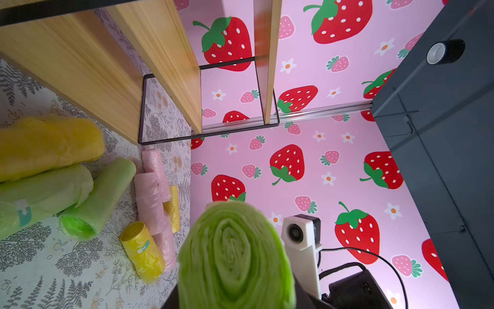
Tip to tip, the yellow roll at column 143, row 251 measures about thirteen centimetres.
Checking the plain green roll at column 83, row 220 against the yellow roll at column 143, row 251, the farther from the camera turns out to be the yellow roll.
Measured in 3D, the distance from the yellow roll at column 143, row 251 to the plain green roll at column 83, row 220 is fifteen centimetres.
